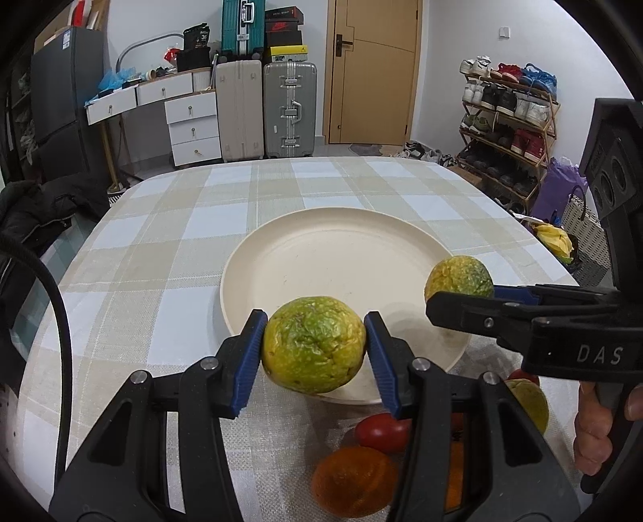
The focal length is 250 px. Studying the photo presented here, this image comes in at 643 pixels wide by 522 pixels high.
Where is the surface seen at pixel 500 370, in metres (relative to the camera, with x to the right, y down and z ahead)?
(0.175, 0.112, 0.163)

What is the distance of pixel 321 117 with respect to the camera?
7.830ft

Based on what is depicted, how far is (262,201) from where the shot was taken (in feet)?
1.235

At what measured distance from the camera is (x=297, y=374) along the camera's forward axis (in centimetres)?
8.9

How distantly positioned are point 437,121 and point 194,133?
8.160 feet

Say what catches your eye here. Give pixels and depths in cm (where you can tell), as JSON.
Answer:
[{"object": "wooden door", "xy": [371, 72], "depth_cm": 212.8}, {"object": "table", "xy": [168, 241], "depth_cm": 29.0}, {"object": "shoe rack", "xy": [506, 120]}]

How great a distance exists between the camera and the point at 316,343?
0.301 feet

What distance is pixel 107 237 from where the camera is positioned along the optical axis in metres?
0.295

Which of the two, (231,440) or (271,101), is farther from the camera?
(271,101)

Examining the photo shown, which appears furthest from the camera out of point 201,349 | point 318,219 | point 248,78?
point 248,78

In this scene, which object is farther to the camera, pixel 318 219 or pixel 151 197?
pixel 151 197

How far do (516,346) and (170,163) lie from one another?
270.9 cm

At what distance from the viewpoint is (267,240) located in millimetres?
267

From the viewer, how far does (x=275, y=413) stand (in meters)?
0.146

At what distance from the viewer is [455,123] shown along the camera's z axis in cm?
197.1

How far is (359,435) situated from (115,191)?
2517 mm

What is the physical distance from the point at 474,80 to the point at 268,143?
181.1cm

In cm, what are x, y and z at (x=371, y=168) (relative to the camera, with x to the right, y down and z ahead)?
(12.5, -18.5, 51.5)
